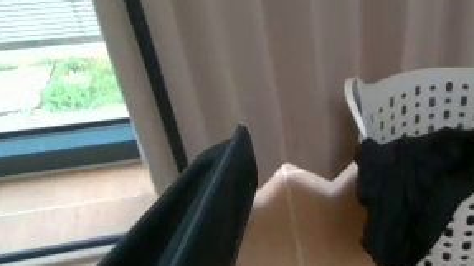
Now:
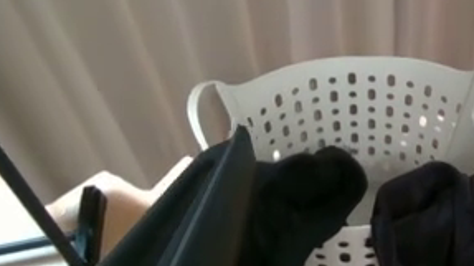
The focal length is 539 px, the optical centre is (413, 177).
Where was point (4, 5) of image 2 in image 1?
[177, 16]
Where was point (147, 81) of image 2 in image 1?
[271, 87]
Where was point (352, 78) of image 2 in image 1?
[449, 86]
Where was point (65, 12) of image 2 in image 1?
[222, 23]
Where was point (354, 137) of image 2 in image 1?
hidden
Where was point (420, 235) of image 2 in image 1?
out of view
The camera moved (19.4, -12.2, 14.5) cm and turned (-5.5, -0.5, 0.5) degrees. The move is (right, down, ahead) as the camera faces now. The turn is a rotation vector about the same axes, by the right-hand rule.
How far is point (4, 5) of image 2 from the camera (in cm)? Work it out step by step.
Match in image 1: (177, 16)
Lens distortion: too large to triangulate
Estimated depth ~ 79.9 cm
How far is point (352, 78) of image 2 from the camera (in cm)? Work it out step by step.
Match in image 1: (449, 86)
Lens distortion: small
With the camera's turn undone = (449, 86) rotated by (5.5, 0.5, -0.5) degrees = (454, 31)
Disparity in x = 454 - 352 = 102 px
Pixels from centre = 454 - 413 = 41 px
Depth = (focal length * move right - pixels from centre * move ahead) / disparity = (539 * 19.4 - 41 * 14.5) / 102 = (10456.6 - 594.5) / 102 = 9862.1 / 102 = 96.7 cm
